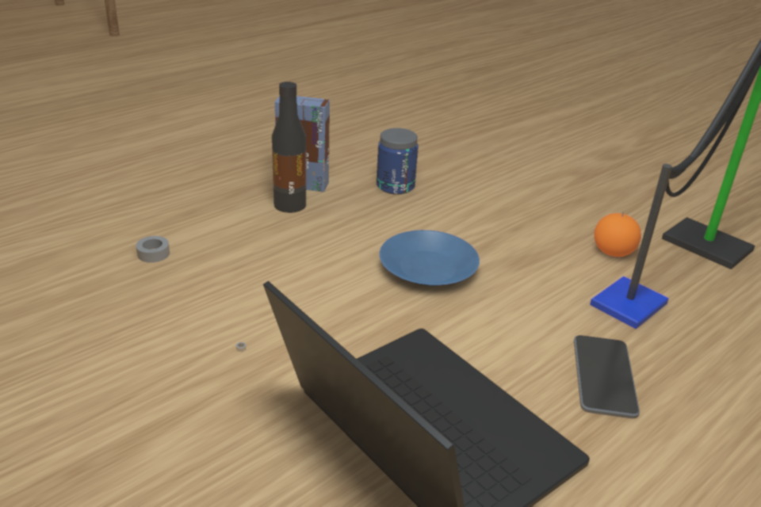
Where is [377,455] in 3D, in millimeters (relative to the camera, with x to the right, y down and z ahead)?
(-3, 230, 864)

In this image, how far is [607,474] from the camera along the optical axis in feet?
2.939

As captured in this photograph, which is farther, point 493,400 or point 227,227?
point 227,227

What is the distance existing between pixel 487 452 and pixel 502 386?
0.448 feet

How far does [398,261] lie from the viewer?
1250mm

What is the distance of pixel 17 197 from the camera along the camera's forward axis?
137.6 centimetres

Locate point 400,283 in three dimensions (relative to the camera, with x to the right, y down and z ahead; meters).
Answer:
(0.032, 0.047, 1.207)

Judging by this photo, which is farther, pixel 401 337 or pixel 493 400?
pixel 401 337

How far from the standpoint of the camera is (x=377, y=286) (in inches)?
47.12

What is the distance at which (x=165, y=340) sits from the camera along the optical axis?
3.486 feet

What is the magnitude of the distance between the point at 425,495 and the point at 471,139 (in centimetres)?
103.7

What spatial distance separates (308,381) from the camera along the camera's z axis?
3.068 feet

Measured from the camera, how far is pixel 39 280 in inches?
45.90

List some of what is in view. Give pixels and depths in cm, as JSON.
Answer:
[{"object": "jar", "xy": [397, 161], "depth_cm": 141.0}]

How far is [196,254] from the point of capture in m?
1.248

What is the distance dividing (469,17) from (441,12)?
0.104 m

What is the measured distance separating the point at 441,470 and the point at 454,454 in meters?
0.043

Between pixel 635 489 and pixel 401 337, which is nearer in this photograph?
pixel 635 489
